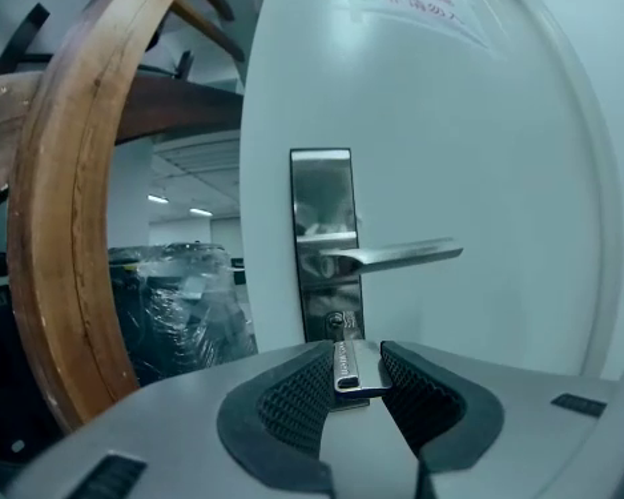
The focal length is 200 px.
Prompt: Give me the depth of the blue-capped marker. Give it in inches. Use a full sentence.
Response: This photo doesn't show any blue-capped marker.

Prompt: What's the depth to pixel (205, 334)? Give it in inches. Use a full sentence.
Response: The distance from the camera to pixel (205, 334) comes out to 29.5 inches.

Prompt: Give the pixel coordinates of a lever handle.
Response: (386, 258)

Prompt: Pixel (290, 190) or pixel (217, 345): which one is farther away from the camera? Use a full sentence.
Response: Looking at pixel (290, 190) and pixel (217, 345), the one further back is pixel (217, 345).

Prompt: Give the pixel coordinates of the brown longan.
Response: I'd need a view that shows the brown longan, and this one doesn't.

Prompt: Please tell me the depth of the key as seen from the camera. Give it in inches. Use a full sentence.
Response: Along the camera's viewing axis, the key is 3.9 inches out.

